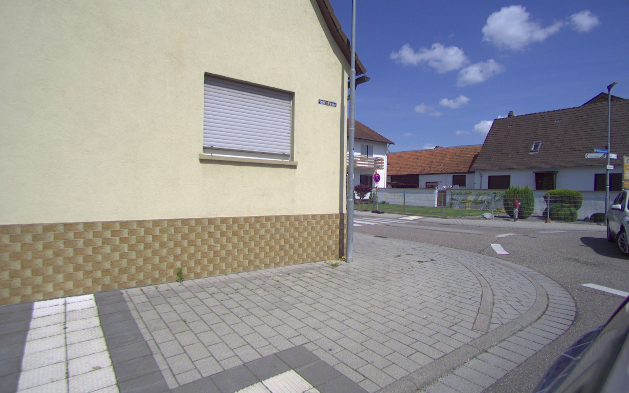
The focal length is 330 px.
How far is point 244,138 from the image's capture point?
5670 millimetres

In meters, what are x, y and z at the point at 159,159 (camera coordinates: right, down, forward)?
(-2.23, -0.47, 4.82)

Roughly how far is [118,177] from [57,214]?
82cm

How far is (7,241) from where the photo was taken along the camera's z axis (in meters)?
3.82

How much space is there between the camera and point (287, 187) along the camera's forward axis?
610 cm

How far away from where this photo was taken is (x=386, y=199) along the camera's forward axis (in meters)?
29.6

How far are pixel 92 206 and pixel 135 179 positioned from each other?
0.61m

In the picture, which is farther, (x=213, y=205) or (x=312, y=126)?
(x=312, y=126)

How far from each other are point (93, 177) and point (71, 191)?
297 millimetres

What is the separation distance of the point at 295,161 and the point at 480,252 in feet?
17.5

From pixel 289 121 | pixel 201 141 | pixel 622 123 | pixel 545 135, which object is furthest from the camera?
pixel 545 135

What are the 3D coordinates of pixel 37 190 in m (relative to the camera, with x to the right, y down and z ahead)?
(-3.37, -0.03, 4.02)

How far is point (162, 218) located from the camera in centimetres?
480

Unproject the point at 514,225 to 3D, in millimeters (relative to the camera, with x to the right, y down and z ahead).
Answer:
(9168, 1409, 14630)

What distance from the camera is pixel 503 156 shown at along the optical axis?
90.5 feet

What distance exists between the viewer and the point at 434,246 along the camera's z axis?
8847 millimetres

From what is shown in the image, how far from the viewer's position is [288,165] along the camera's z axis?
609cm

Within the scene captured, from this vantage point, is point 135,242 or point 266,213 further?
point 266,213

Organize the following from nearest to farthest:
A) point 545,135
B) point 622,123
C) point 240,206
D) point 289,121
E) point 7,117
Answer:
point 7,117 → point 240,206 → point 289,121 → point 622,123 → point 545,135

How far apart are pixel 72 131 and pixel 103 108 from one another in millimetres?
474

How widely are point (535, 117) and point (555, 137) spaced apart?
3225mm

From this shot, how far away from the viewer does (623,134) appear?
2195cm

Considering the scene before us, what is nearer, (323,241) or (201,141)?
(201,141)
